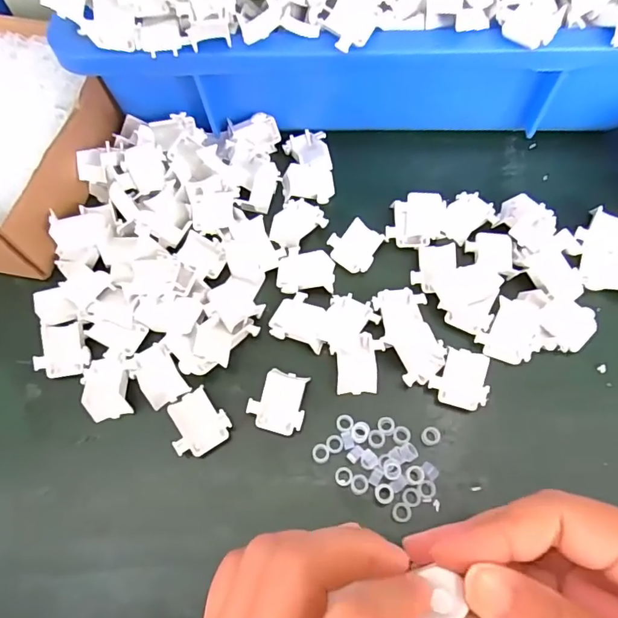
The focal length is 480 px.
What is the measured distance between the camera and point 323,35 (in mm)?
261

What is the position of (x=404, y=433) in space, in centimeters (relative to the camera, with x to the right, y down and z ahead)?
(4.9, 6.4, 24.7)

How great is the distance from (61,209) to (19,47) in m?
0.127

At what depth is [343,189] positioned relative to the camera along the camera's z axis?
0.315m

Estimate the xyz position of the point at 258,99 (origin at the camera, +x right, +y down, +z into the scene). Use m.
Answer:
(-0.034, -0.140, 0.320)

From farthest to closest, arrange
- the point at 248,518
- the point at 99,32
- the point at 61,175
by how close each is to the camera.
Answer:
the point at 61,175, the point at 99,32, the point at 248,518

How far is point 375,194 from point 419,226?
1.55 inches

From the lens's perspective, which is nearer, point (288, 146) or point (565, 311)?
point (565, 311)

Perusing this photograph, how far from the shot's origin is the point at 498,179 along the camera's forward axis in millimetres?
317

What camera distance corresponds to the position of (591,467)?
240 millimetres

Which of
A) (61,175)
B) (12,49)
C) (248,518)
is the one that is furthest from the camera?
(12,49)

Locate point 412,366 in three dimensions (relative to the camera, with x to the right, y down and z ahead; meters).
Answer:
(0.055, 0.031, 0.257)

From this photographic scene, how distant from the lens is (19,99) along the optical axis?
31.0cm

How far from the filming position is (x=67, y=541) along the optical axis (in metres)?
0.232

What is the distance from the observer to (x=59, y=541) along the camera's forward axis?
233 millimetres

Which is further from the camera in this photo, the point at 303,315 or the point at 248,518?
the point at 303,315

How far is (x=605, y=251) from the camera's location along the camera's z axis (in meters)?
0.285

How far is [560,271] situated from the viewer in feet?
0.897

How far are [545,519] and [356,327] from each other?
13.3 cm

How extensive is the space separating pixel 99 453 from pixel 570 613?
21.8cm

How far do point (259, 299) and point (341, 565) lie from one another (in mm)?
159

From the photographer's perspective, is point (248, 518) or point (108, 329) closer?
point (248, 518)

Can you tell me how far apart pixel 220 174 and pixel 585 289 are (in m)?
0.225
